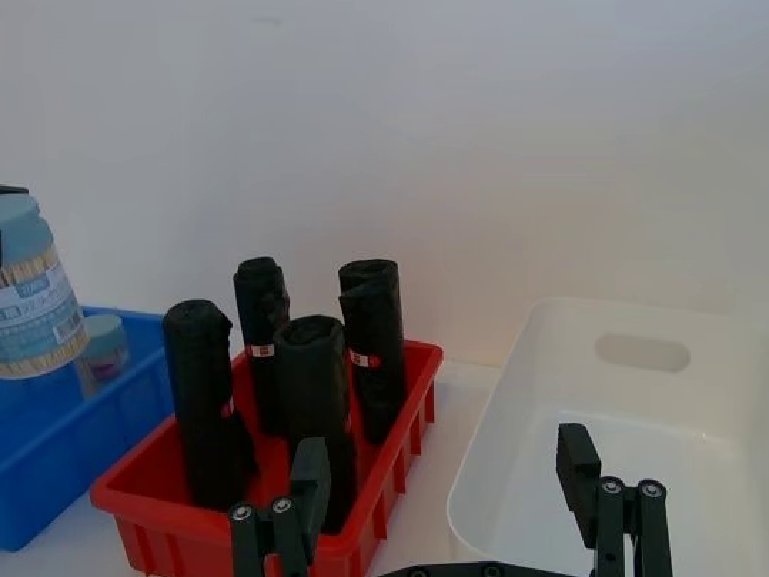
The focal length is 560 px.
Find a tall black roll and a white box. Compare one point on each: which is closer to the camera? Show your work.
Tall black roll: pixel (310, 343), depth ≈ 33.4 cm
White box: pixel (691, 400), depth ≈ 48.3 cm
Compare the depths: 33.4 < 48.3
Closer to the camera: tall black roll
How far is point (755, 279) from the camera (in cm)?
50.4
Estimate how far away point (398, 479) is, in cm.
42.9
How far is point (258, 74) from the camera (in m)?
0.562
